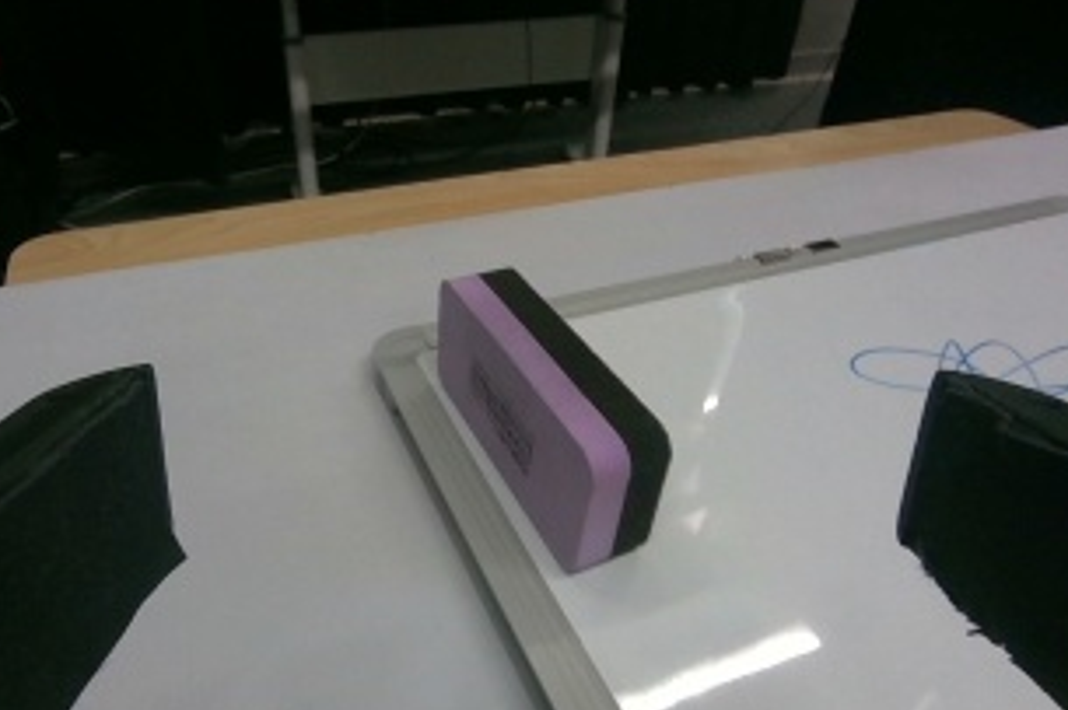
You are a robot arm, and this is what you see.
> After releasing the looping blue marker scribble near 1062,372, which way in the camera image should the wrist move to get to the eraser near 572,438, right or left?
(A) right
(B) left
B
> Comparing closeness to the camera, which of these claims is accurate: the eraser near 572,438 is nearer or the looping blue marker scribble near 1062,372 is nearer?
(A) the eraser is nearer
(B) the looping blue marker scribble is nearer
A
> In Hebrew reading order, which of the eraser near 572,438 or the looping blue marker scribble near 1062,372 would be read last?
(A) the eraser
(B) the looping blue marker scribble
A
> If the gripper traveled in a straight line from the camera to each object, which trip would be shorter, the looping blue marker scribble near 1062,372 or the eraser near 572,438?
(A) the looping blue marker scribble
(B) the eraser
B
